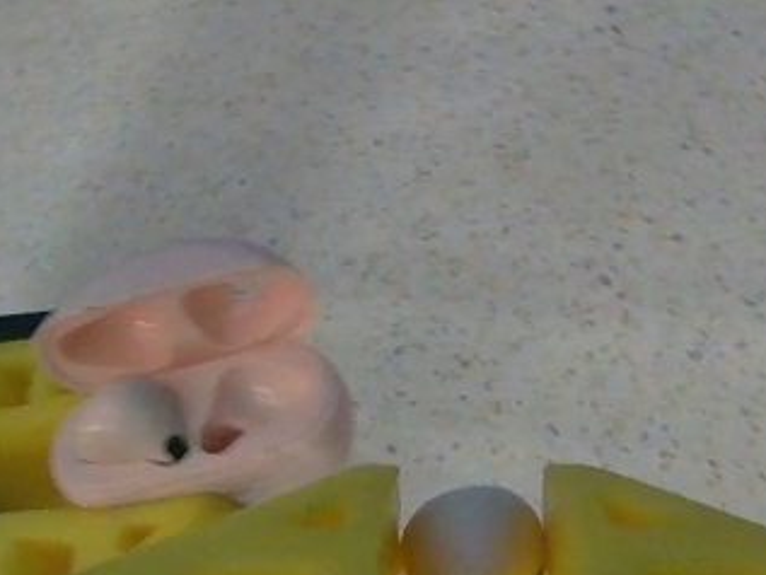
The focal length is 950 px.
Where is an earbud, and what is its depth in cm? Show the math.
Pixel: (129, 421)
Opposite edges: (73, 420), (184, 420)
Size in pixels = 184 - 73 = 111 px
Physical size: about 1.7 cm
Depth = focal length * physical size / size in pixels = 950 * 1.7 / 111 = 14.5 cm
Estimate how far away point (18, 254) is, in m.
0.497
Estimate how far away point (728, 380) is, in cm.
28.6
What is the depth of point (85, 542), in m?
0.147
